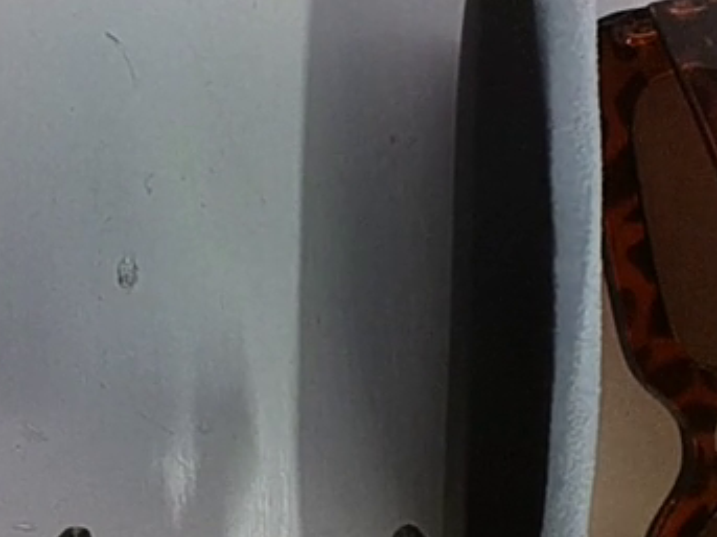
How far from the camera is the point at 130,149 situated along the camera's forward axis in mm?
121

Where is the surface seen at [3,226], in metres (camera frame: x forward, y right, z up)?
(0.109, -0.059, 0.006)

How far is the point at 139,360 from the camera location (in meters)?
0.12

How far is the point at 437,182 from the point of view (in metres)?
0.15

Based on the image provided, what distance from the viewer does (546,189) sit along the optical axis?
10.2 centimetres

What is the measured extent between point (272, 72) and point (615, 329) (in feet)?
0.26

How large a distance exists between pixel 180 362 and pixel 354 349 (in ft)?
0.12

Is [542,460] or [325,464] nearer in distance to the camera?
[542,460]

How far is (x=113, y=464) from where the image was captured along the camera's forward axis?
11.7 cm

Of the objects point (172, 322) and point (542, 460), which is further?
point (172, 322)

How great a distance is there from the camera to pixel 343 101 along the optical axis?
144 mm

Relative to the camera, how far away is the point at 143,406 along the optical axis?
0.12 metres

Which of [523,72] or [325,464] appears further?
[325,464]

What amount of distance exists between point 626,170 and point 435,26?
0.07m

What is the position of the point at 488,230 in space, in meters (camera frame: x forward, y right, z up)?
(0.105, 0.019, 0.005)

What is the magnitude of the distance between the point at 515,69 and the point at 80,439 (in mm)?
94

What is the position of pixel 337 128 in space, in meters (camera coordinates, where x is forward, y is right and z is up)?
(0.142, -0.004, 0.028)

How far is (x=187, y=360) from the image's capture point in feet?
0.41

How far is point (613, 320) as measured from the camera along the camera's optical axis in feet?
0.38

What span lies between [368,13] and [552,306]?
3.21 inches

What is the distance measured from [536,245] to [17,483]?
0.09m
